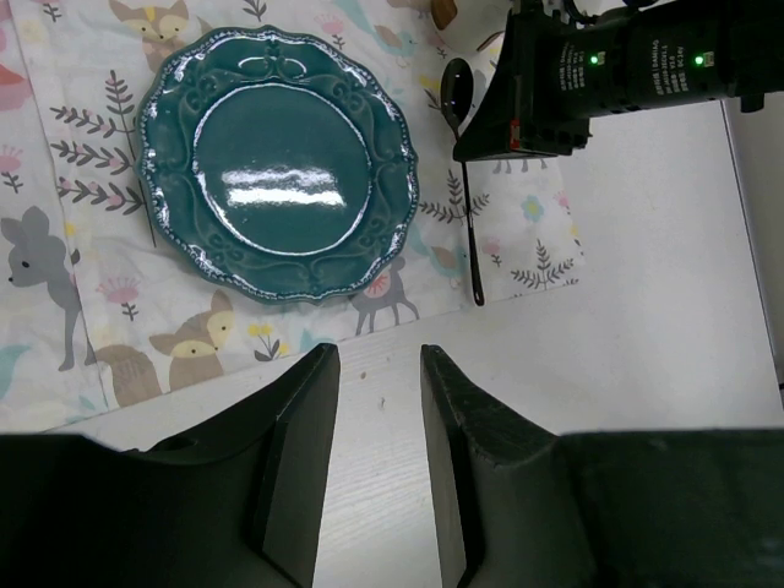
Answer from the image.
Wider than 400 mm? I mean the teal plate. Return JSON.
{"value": false}
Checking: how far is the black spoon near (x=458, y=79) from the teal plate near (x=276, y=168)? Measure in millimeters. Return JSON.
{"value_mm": 177}
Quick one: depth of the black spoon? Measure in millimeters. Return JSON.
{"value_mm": 406}
